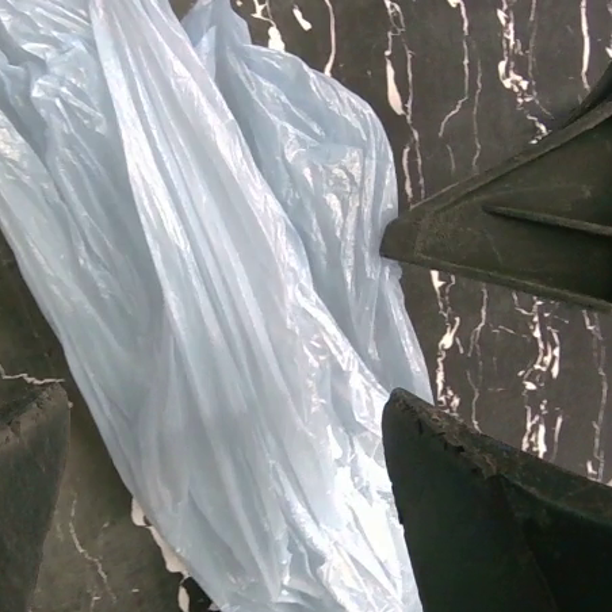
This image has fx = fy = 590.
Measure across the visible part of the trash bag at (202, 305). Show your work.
Physical size ≈ 12.6 cm
Opposite edges: (72, 370), (395, 211)
Size in the image = √((395 - 72)² + (370 - 211)²) = 360 px
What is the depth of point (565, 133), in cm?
17.9
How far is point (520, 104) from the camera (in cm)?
35.5
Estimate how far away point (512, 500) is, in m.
0.08
